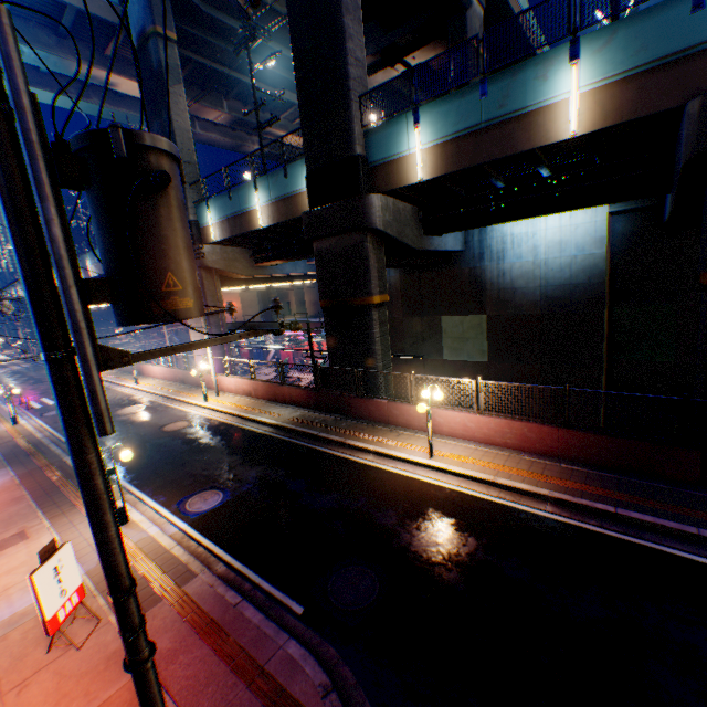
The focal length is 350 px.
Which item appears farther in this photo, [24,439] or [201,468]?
[24,439]

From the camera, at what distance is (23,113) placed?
255 centimetres

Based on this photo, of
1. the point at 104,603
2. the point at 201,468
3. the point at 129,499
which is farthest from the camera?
the point at 201,468

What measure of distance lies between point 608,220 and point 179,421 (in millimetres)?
24165

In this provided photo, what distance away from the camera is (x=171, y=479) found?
40.0ft

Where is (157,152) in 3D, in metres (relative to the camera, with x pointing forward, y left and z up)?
(3.08, 1.71, 1.75)

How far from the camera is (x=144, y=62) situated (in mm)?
22438

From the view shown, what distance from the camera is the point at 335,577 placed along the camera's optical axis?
7.42 meters

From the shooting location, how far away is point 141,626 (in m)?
3.42

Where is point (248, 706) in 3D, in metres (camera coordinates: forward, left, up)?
(5.07, 1.51, -5.06)

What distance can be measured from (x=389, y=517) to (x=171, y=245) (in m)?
8.26

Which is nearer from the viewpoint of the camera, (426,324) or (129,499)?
(129,499)

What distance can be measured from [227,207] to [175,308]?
2096cm

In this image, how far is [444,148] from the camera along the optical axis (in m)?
12.9

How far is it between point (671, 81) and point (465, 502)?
12097 millimetres

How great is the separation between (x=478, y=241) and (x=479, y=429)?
13.7 meters

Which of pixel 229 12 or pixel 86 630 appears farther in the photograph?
pixel 229 12

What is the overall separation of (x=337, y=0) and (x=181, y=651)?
20.1m

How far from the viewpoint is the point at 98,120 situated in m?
5.32

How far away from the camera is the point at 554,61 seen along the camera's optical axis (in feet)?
34.1

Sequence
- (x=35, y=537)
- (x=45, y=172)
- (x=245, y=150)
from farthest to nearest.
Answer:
(x=245, y=150) > (x=35, y=537) > (x=45, y=172)

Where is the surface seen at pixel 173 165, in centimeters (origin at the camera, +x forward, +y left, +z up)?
(326, 166, 174)

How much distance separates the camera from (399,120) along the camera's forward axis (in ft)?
44.9
